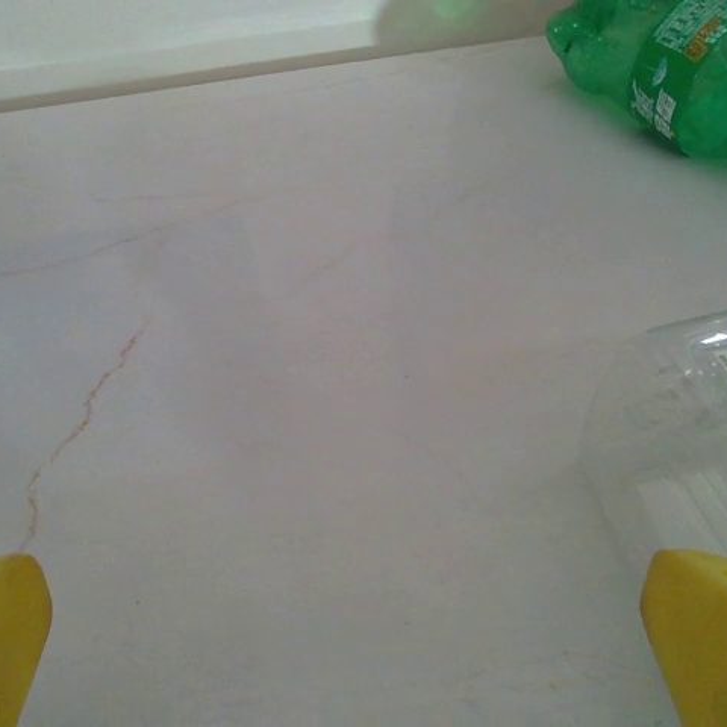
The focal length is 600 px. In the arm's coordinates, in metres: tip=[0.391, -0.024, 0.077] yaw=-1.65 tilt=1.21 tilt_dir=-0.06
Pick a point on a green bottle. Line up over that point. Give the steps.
Green bottle: at (695, 68)
Spot straight below the gripper: (363, 693)
Gap right in the picture ≈ 0.144 m
Gap up in the picture ≈ 0.207 m
Picture right, in the arm's axes = (cos(yaw), sin(yaw)) = (cos(-1.65), sin(-1.65)) = (-0.079, -0.997)
Picture up, in the arm's axes = (-sin(yaw), cos(yaw)) = (0.997, -0.079)
Move = gap right × picture right + gap up × picture up = 0.144 × (-0.079, -0.997) + 0.207 × (0.997, -0.079) = (0.195, -0.160) m
Target = tip + move = (0.391, -0.024) + (0.195, -0.160) = (0.586, -0.184) m
Length of the move = √(0.195² + (-0.160)²) = 0.252 m
Lined up already (within 0.02 m)? 0.252 ≥ 0.02, so no
